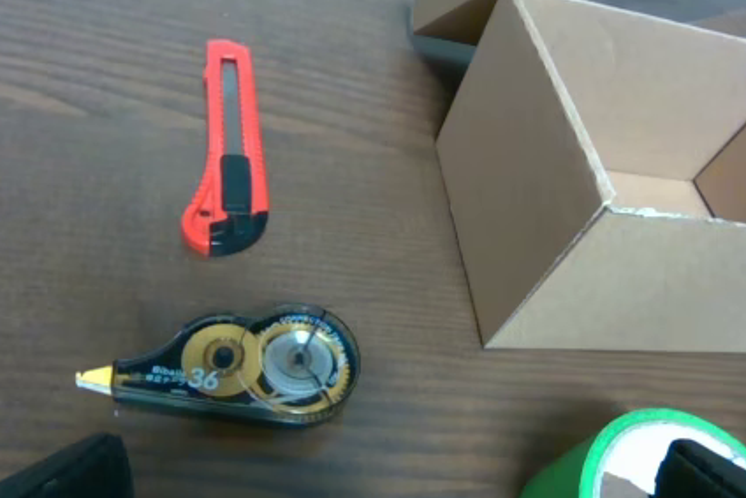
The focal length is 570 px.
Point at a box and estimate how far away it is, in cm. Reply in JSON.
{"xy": [618, 238], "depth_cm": 20.2}
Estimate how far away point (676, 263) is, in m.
0.22
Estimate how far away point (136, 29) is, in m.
0.38
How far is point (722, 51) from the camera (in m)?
0.30
